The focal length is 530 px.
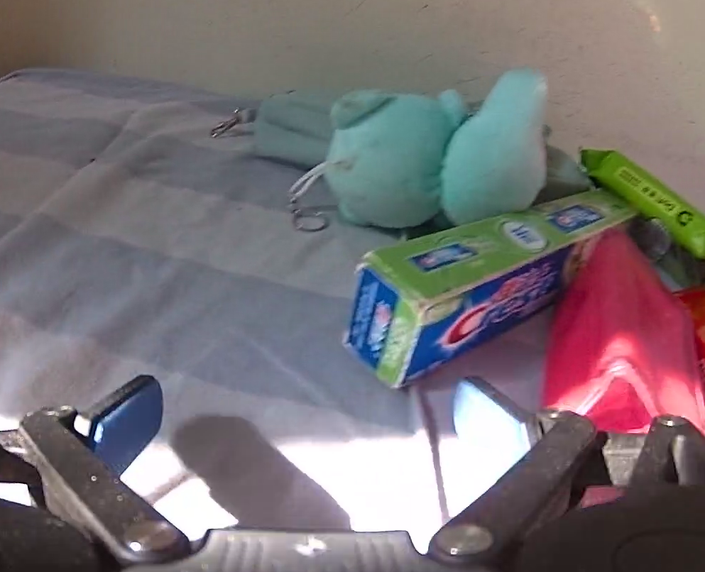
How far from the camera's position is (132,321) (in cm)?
18.6

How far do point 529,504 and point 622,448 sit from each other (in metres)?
0.03

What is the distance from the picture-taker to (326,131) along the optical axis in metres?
0.30

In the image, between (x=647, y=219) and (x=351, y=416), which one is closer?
(x=351, y=416)

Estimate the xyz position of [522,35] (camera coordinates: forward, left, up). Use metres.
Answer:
(0.354, -0.132, 0.187)

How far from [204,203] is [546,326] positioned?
178 millimetres

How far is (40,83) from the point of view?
1.176 feet

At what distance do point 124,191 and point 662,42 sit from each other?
1.316ft

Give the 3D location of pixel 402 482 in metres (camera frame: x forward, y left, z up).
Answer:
(0.158, -0.016, -0.061)

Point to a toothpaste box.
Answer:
(470, 287)

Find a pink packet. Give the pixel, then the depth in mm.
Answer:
(626,329), 166 mm

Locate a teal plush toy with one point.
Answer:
[427,152]

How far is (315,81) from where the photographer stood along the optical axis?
39.8cm

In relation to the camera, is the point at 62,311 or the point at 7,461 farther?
the point at 62,311

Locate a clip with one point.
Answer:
(228,123)

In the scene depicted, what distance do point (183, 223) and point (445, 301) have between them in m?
0.14

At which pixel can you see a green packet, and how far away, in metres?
(654, 201), 0.263 metres

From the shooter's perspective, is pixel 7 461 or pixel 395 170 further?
pixel 395 170

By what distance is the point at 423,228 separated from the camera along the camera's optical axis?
261 millimetres

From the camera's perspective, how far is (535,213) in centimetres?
23.9

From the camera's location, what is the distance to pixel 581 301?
0.671ft

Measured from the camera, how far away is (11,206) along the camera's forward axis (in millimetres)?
224
